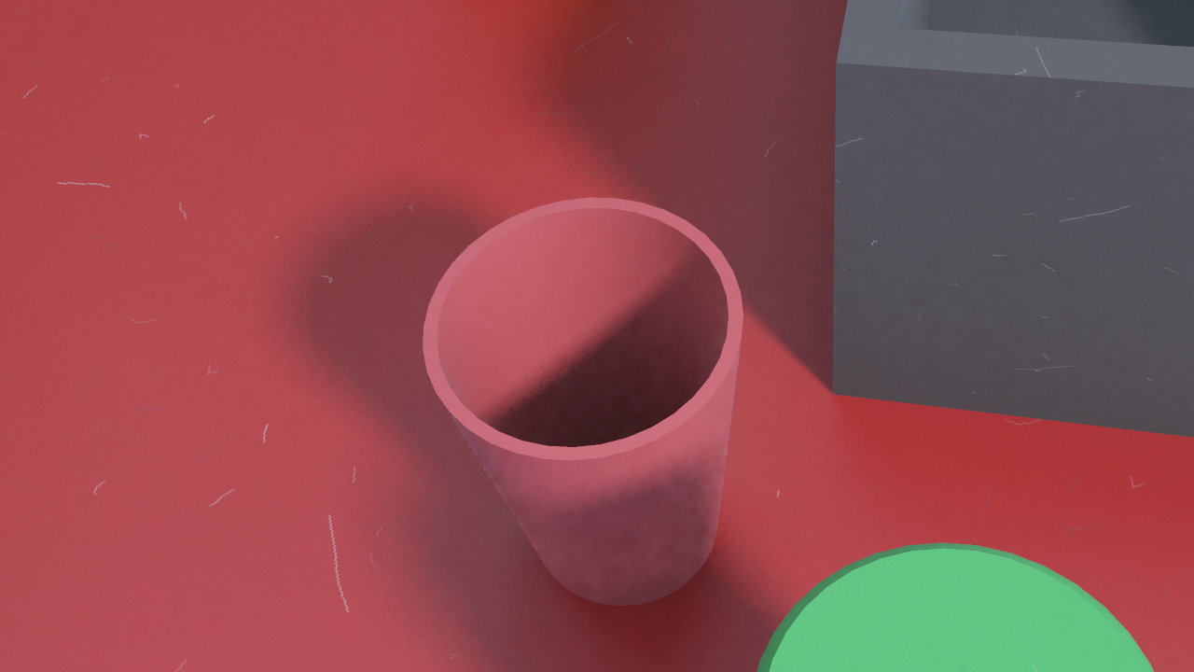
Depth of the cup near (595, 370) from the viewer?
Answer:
36.3 cm.
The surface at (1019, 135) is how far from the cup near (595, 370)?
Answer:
11.7 cm.
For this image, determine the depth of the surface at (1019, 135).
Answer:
29.9 cm.
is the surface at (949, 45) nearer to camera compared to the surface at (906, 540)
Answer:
Yes.
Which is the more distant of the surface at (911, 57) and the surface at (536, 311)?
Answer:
The surface at (536, 311).
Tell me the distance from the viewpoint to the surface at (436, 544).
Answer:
37.9 cm.
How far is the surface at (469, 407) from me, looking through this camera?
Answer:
32.2 cm.
